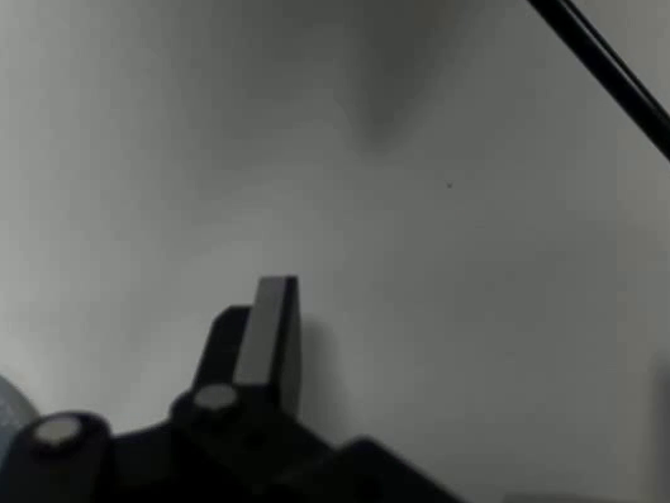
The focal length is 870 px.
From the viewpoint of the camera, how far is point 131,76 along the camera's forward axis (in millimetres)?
179

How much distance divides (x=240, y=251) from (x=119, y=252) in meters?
0.03

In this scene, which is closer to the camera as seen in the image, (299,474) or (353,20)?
(299,474)

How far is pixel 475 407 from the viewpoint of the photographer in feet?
0.65

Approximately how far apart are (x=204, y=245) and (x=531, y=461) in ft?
0.29

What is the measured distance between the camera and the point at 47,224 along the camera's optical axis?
178 mm

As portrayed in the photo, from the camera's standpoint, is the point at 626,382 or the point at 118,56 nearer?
the point at 118,56

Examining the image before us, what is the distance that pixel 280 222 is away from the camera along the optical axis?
18.6cm

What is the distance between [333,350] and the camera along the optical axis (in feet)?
0.62

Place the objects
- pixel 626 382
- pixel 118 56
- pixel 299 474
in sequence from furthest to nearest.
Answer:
pixel 626 382 → pixel 118 56 → pixel 299 474

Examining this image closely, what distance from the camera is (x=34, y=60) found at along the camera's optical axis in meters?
0.17

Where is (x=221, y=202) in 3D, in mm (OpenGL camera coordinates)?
(-24, 11, -184)

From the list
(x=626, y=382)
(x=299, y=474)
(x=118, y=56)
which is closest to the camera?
(x=299, y=474)

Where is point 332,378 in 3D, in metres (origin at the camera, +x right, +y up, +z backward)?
(0.000, -0.027, -0.191)

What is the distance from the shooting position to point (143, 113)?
0.590 ft

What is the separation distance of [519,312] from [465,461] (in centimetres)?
3.6

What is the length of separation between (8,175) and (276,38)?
0.06m

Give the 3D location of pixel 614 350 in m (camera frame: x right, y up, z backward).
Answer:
(0.066, -0.023, -0.203)

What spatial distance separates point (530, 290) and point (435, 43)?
6.0cm

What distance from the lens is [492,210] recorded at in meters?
0.20

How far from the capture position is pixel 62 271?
179 millimetres

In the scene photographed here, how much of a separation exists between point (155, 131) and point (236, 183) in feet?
0.07
